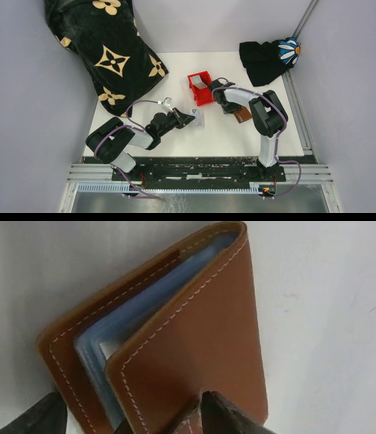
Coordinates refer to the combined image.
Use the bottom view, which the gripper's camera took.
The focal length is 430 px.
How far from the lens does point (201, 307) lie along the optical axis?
0.462 ft

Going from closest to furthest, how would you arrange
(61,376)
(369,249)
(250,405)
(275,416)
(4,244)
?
(4,244) < (61,376) < (250,405) < (369,249) < (275,416)

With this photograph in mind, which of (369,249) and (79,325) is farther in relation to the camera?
(369,249)

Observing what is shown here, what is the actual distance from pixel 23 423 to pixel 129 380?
0.105 feet

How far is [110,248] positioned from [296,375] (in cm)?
14.4

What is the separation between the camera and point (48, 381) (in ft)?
0.46

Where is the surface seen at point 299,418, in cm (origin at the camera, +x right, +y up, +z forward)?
(6.6, -5.5, 26.6)

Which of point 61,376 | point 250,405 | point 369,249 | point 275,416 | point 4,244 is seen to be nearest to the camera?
point 4,244

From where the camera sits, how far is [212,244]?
151 mm

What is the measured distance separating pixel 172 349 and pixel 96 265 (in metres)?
0.04

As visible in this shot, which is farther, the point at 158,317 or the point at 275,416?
the point at 275,416

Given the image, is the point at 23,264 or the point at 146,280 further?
the point at 146,280

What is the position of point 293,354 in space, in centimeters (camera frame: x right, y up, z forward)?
(5.3, -1.4, 22.9)

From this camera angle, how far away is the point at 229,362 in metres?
0.16

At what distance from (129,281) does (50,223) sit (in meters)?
0.03

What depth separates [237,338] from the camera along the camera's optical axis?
165mm

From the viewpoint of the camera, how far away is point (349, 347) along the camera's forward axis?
0.861ft

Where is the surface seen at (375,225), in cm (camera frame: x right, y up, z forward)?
(8.8, 4.8, 22.0)

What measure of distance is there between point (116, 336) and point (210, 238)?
4.7 cm

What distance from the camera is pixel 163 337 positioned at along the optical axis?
131 mm

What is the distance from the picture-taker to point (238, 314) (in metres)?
0.16

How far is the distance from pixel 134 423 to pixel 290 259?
0.340ft

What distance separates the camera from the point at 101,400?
143 millimetres
